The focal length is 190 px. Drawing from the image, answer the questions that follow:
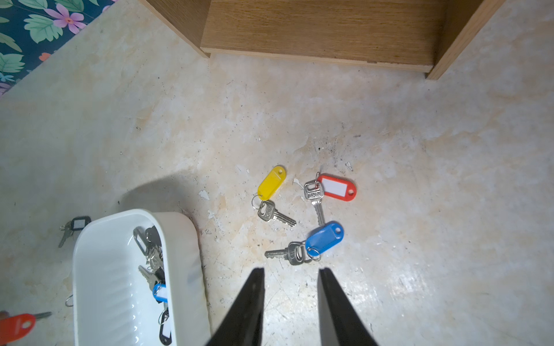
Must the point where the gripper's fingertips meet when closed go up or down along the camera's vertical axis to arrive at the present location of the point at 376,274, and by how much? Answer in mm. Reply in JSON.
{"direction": "down", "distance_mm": 57}

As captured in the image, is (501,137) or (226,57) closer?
(501,137)

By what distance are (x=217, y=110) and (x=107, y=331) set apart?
319 millimetres

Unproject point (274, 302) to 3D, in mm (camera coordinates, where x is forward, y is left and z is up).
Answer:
(243, 10, -155)

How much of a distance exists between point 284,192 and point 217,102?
16.4 cm

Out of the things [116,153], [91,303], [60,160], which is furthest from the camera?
[60,160]

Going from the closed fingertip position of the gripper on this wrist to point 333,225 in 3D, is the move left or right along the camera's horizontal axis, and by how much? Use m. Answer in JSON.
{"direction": "right", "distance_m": 0.058}

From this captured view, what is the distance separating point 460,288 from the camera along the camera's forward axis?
19.0 centimetres

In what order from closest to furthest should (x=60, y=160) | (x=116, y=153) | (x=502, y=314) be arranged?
(x=502, y=314)
(x=116, y=153)
(x=60, y=160)

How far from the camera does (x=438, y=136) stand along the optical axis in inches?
8.12

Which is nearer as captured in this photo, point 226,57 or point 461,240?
point 461,240

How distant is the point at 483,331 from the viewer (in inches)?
7.18

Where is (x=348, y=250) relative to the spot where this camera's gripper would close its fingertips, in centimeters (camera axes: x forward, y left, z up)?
(12.7, -7.4, -3.5)

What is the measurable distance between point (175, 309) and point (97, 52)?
480mm

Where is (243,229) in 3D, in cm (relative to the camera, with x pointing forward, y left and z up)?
(26.3, 5.4, -7.6)

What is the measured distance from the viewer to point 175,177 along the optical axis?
0.306 metres

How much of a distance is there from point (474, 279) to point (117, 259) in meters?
0.442

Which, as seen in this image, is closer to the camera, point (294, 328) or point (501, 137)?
point (501, 137)

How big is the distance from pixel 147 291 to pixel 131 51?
0.392 metres

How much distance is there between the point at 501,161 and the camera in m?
0.189

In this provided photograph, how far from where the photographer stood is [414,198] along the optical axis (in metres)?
0.208

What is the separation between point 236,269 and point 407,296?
20.2cm

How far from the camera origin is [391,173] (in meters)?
0.216

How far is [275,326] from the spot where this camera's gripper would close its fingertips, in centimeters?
19.6

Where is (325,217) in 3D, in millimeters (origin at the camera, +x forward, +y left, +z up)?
(233, -52, -54)

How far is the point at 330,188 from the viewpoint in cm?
23.2

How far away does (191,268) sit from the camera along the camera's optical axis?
24.2 cm
